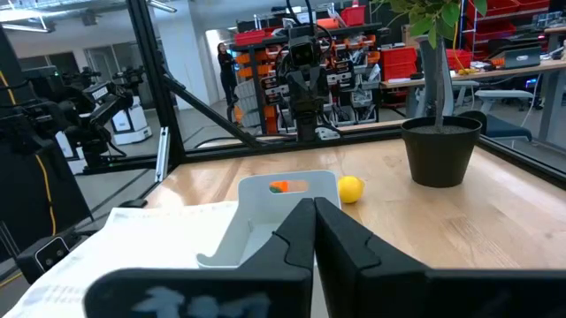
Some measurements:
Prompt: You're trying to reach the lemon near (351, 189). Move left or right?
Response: Right

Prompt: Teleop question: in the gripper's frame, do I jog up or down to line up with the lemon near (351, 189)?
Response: Down

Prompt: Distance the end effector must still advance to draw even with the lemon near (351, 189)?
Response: ~30.9 centimeters

